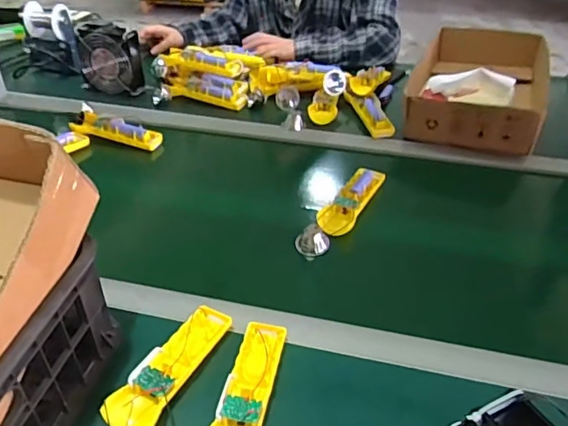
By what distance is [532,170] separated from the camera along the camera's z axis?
2.981ft

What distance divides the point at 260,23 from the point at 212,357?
1052 millimetres

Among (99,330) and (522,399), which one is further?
(99,330)

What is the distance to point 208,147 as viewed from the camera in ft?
5.043

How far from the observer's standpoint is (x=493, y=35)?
1.194 m

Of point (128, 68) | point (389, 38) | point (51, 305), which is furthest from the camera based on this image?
point (389, 38)

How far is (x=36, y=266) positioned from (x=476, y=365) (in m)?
0.425

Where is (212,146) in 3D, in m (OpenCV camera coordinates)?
(-0.218, -0.194, 1.523)

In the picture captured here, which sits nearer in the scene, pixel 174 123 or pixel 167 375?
pixel 167 375

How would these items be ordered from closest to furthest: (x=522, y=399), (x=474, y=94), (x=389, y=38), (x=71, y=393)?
(x=522, y=399) < (x=71, y=393) < (x=474, y=94) < (x=389, y=38)

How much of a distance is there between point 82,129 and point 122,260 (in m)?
0.917

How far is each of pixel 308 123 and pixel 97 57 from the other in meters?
0.427

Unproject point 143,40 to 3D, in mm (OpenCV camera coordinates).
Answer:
(-328, -393, 1194)

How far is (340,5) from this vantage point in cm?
126.0

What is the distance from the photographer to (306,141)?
951 mm

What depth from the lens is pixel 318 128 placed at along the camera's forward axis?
94.8 centimetres

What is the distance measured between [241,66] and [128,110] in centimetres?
25.4

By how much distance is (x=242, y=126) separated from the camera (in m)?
0.951

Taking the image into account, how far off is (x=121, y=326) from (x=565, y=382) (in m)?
0.465

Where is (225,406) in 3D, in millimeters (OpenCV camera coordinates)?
(-55, 181, 457)

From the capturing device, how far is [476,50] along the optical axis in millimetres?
1207

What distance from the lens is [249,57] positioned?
1.046 metres
